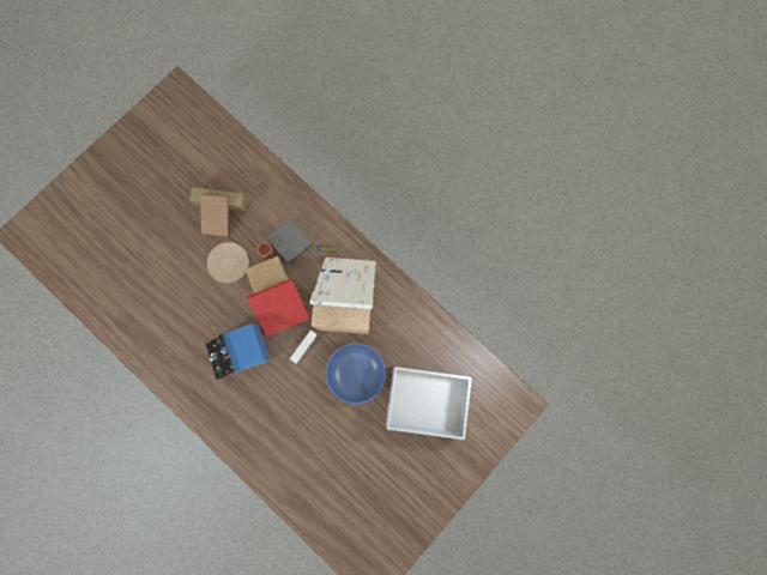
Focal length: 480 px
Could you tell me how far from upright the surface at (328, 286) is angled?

32 deg

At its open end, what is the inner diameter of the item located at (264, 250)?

3.1 cm

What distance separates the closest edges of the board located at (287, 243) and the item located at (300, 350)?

17.8 cm

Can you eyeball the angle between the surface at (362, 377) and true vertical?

89 deg

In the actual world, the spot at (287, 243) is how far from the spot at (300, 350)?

26.8 cm

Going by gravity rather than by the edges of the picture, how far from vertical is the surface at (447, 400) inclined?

90 deg

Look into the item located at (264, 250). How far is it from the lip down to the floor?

2.6 cm

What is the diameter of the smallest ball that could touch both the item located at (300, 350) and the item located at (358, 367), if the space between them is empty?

6.4 cm

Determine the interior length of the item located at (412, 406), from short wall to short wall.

17.1 cm

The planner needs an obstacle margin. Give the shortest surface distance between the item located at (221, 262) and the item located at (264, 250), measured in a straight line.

3.3 cm

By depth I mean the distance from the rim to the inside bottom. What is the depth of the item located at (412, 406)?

7.6 cm

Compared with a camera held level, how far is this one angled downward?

82 deg

